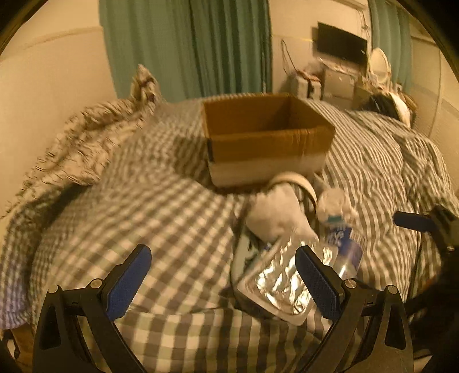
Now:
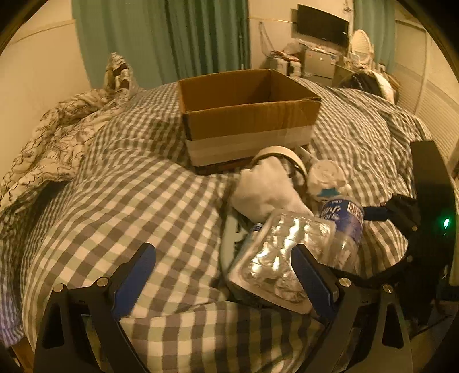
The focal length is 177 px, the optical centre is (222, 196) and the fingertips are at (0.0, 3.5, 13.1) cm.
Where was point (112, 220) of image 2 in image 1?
[140, 230]
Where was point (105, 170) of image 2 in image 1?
[131, 182]
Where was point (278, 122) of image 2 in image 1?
[294, 149]
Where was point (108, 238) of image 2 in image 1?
[135, 245]
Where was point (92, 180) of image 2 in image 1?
[119, 191]
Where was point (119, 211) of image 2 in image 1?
[146, 223]
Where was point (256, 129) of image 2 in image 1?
[273, 155]
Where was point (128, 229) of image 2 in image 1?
[153, 239]
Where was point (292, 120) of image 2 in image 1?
[306, 148]
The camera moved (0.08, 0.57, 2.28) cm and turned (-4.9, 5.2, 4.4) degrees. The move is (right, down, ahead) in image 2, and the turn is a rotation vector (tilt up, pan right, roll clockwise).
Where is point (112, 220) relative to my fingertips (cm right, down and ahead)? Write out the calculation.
Same point in image 1: (140, 230)
Lens distortion: too large to triangulate
Depth by eye ≈ 12.4 cm
Right of the camera ≈ -9.0 cm
Down from the camera ≈ 2.0 cm
From the fingertips = (right, down, depth) - fingertips = (-9.0, 2.0, 12.4) - (0.0, 3.5, 13.1) = (-9.0, -1.5, -0.7) cm
Between the fingers? no
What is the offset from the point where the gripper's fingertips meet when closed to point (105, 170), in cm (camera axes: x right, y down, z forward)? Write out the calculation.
Same point in image 1: (131, 182)
Lens distortion: too large to triangulate
Depth by eye ≈ 20.6 cm
Right of the camera ≈ -16.3 cm
Down from the camera ≈ -3.6 cm
From the fingertips = (right, down, depth) - fingertips = (-16.3, -3.6, 20.6) - (0.0, 3.5, 13.1) = (-16.3, -7.1, 7.5) cm
Between the fingers? no
